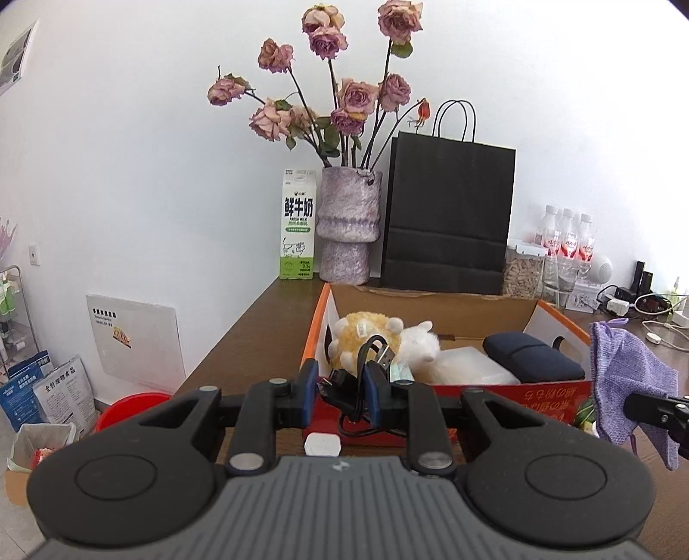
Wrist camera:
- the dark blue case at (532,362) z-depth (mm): 278
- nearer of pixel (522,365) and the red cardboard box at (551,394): red cardboard box at (551,394)
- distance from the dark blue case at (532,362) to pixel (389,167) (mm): 553
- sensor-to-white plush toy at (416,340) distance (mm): 327
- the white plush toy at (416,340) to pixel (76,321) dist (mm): 1276
